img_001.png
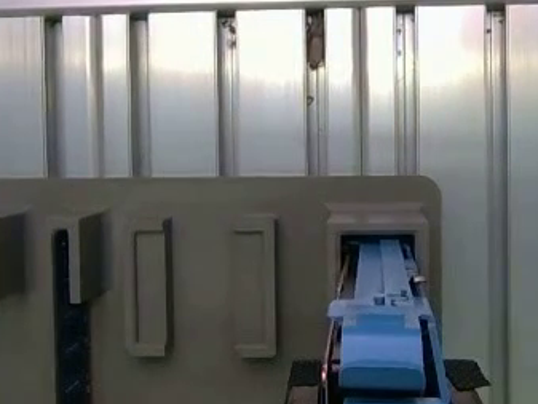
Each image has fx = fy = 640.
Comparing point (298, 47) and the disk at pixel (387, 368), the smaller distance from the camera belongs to the disk at pixel (387, 368).
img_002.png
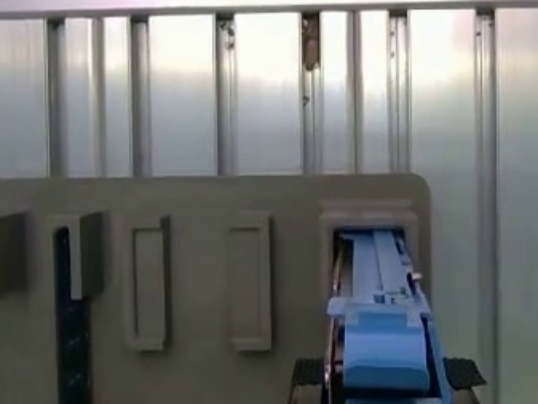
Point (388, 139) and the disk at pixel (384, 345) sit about 16.4 centimeters from each other.
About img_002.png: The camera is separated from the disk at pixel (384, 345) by 13.1 centimeters.
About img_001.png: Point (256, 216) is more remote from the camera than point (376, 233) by 3.6 centimeters.
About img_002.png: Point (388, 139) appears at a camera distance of 28.2 centimeters.
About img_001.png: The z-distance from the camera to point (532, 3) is 25.8 centimeters.
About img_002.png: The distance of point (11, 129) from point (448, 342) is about 22.3 centimeters.
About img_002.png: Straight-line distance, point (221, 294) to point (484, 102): 14.6 centimeters.
